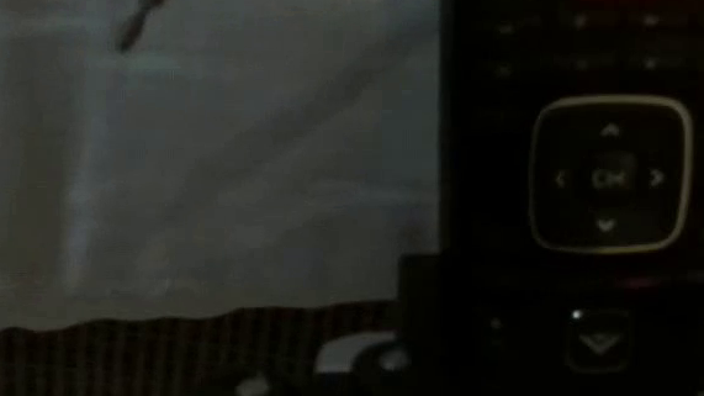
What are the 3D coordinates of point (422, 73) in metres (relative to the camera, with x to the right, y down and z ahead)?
(0.012, -0.022, 0.157)

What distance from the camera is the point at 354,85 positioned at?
0.157 m

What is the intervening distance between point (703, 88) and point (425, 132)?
0.157 feet

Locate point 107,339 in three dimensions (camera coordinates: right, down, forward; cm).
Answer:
(-6.1, 3.6, 23.5)

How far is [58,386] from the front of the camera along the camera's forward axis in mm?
242

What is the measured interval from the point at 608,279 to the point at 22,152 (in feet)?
0.327

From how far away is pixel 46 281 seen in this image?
168 millimetres

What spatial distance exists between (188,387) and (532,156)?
0.134 m

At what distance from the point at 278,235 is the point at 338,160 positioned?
1.8cm

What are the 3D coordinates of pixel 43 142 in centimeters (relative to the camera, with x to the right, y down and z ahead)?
(-5.1, -0.9, 15.6)

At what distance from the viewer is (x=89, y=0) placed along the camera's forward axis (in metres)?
0.152

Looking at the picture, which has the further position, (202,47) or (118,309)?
(118,309)

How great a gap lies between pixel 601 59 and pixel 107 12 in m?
0.080

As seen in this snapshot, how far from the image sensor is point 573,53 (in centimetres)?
13.5

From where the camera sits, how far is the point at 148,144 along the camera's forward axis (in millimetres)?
158

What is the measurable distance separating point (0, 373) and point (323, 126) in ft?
0.429

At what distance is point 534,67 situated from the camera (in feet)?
0.445

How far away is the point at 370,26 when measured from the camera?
0.509 ft

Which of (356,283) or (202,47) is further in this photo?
(356,283)

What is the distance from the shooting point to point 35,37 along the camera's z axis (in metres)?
0.152
